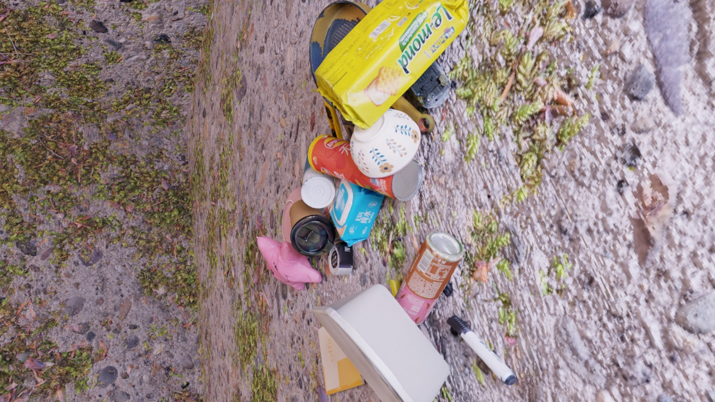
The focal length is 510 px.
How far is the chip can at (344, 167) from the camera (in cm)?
86.6
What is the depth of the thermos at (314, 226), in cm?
107.7
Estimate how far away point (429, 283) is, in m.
0.717
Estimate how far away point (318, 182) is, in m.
1.015
